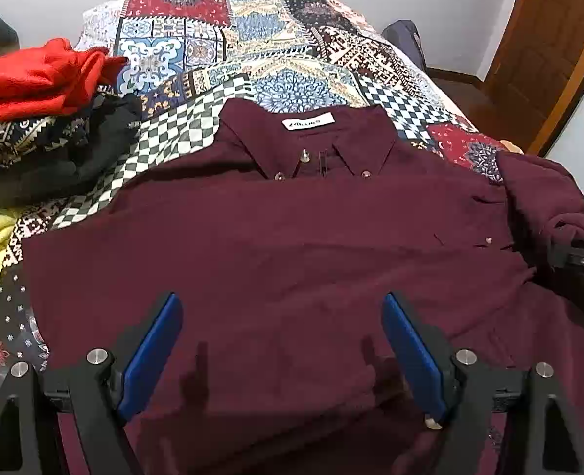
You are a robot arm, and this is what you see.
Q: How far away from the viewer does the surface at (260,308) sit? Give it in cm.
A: About 17.8 centimeters
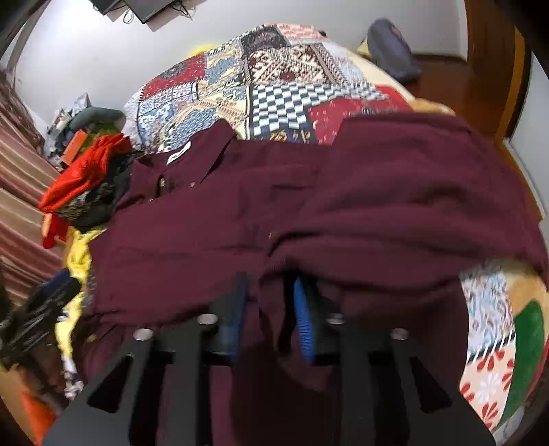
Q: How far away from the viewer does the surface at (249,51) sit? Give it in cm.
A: About 44.1 centimeters
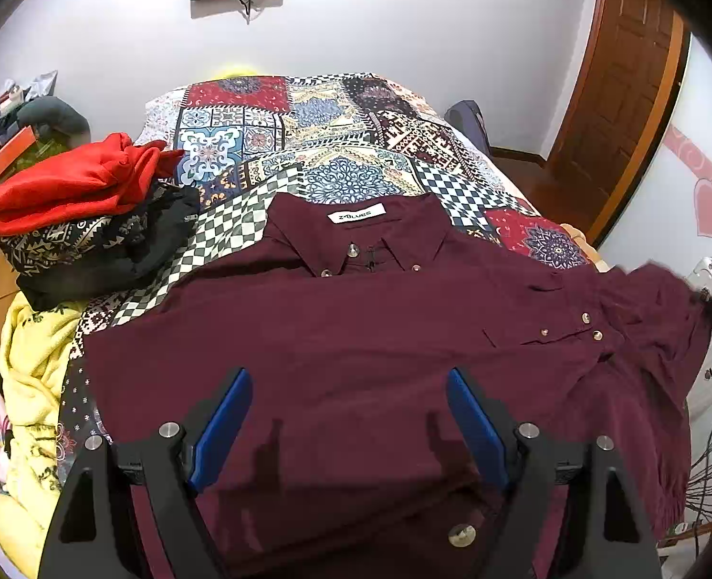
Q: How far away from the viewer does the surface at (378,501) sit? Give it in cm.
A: About 12.1 centimeters
